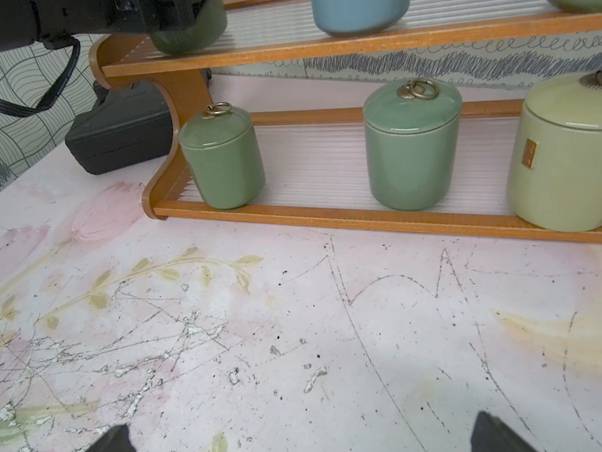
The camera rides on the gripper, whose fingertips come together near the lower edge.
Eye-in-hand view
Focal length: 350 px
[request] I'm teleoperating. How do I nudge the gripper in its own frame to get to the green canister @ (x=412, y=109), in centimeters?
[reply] 8.6 centimeters right, 4.9 centimeters up and 23.0 centimeters forward
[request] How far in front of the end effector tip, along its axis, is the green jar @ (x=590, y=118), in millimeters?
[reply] approx. 174 millimeters
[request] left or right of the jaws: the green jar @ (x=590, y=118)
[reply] right
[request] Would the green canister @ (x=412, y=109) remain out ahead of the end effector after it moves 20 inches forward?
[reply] no
